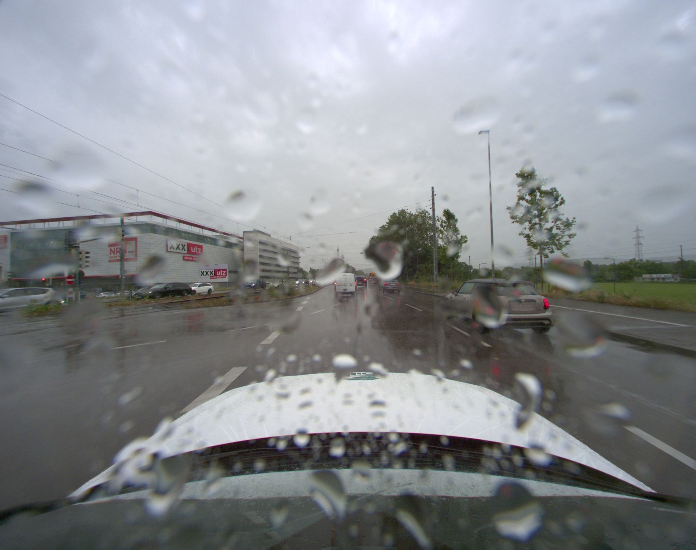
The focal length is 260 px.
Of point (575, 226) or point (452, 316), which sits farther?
point (575, 226)

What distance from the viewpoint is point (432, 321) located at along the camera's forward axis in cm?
868

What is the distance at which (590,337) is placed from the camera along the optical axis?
17.6 feet

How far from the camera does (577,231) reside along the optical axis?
15.5 meters

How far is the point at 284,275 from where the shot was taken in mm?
19579

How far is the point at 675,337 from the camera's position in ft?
18.1

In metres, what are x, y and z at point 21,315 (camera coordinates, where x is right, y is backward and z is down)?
(-15.92, -12.51, 1.99)

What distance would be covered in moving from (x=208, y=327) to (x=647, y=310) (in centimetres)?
1911

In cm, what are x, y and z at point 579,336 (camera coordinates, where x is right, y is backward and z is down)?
(487, -560, 134)

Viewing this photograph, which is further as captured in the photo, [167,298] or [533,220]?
[167,298]

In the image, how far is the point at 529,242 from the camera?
15797 millimetres

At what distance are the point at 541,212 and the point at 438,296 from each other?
7942 millimetres

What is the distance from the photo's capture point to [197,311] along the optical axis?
577 inches

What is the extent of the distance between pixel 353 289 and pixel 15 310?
62.8 ft

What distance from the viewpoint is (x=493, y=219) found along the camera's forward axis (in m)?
19.6

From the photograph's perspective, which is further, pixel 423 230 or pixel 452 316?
pixel 423 230

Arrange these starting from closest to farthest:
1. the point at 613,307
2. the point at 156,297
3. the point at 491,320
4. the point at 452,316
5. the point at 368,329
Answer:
the point at 491,320 < the point at 368,329 < the point at 452,316 < the point at 613,307 < the point at 156,297

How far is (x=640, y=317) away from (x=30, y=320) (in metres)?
24.9

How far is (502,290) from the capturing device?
20.5 feet

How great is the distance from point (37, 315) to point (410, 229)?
44.7 meters

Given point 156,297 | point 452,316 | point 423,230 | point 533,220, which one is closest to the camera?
point 452,316

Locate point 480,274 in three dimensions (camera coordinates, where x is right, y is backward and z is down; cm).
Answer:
(1108, -2258, 6)

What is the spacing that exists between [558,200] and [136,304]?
28362mm
